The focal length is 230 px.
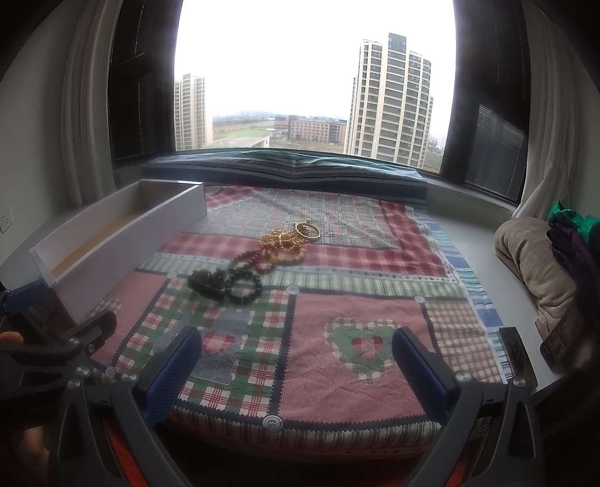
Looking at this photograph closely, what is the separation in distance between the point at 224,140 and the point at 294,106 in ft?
1.09

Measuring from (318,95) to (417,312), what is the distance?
0.85m

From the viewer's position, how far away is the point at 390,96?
70.8 cm

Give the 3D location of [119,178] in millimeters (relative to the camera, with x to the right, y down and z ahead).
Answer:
(-868, -394, 836)

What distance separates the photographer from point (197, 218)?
58.8cm

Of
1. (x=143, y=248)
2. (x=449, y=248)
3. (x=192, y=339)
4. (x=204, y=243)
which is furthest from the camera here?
(x=449, y=248)

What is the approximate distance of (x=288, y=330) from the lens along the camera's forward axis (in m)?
0.33

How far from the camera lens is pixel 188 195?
0.53m

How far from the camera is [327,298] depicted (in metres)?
0.38

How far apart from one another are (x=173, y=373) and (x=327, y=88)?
98.8 centimetres

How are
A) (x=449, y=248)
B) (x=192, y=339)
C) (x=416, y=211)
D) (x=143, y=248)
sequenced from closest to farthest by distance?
(x=192, y=339), (x=143, y=248), (x=449, y=248), (x=416, y=211)

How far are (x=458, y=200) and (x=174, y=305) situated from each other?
98.6 centimetres

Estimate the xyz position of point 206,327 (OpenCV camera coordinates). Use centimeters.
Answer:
(-13.5, 10.3, 32.0)

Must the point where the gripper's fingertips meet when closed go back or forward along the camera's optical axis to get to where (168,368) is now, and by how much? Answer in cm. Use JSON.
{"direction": "back", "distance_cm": 5.4}

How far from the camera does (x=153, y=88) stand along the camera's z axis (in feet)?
2.25

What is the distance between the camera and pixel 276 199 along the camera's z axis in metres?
0.70

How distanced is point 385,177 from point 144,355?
2.743 ft

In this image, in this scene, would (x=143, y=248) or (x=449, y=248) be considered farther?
(x=449, y=248)

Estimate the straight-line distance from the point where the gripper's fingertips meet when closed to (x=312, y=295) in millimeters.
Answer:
261

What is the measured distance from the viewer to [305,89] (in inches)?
29.03

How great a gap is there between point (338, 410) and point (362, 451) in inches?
2.69

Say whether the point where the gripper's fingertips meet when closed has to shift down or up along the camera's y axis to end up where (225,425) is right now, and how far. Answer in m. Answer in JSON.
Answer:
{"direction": "down", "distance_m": 0.156}

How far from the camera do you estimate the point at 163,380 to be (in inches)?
2.73

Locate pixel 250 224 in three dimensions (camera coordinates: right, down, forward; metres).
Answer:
(-0.117, -0.089, 0.584)

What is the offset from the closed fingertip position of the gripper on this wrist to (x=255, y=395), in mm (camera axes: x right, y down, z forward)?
(-50, 129, 112)

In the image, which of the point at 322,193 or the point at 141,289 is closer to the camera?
the point at 141,289
